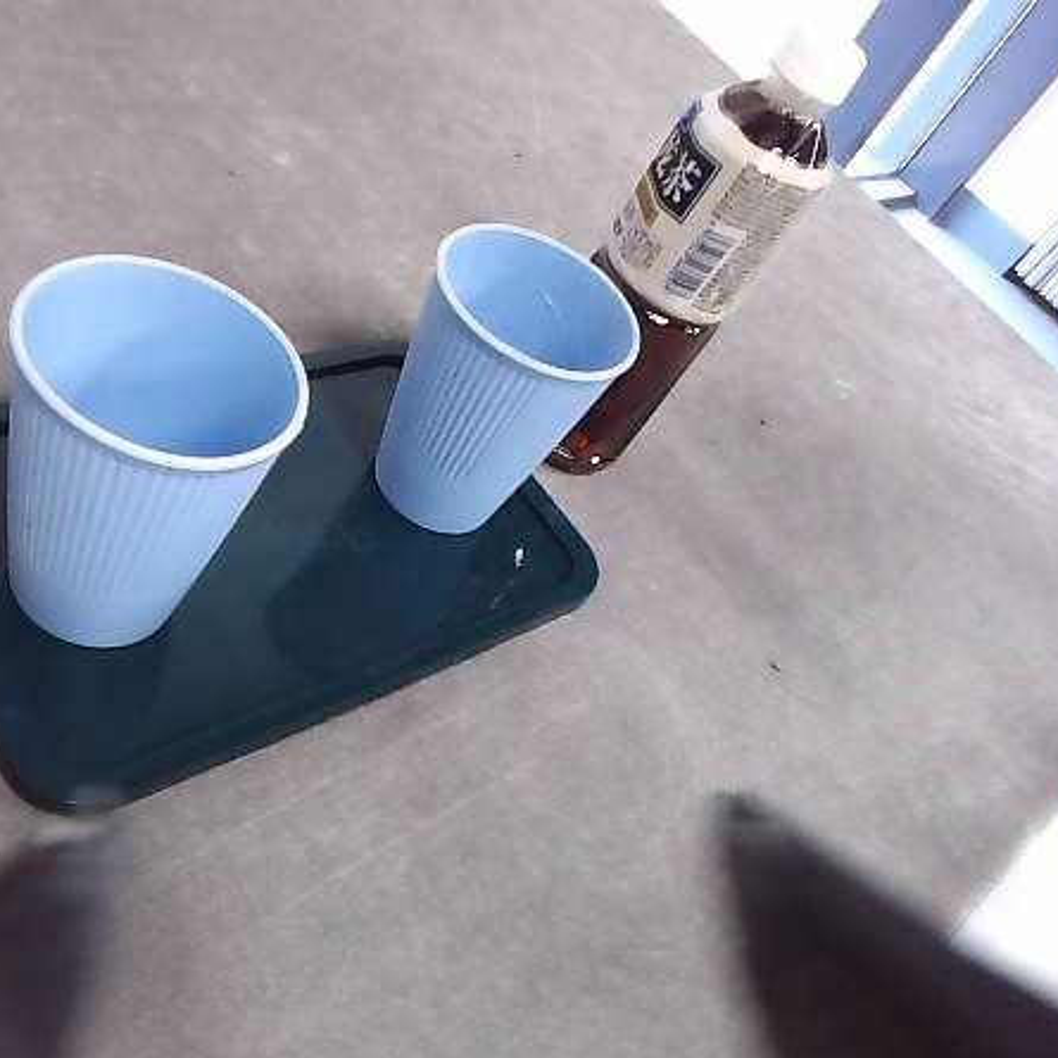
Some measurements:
How much jaw opening does the blue cup at [158, 402] require? -> 75 mm.
What's the depth to the blue cup at [158, 402]? -> 350 mm.
In this picture, how far from the camera is the tray? -> 412 mm.
Longest visible extent of the blue cup at [158, 402]? -> 117 mm.
